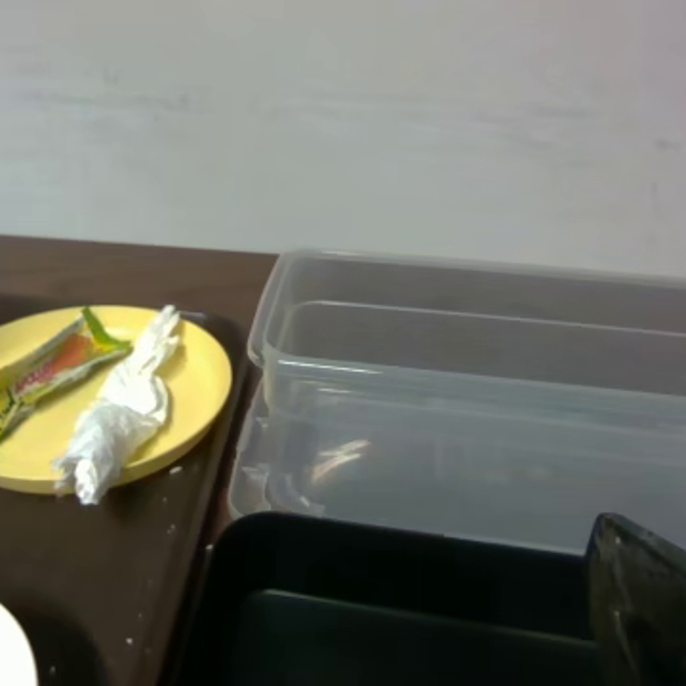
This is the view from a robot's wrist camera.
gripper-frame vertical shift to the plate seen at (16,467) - Down by 5 in
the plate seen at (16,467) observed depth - 13 in
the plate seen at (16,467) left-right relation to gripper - Left
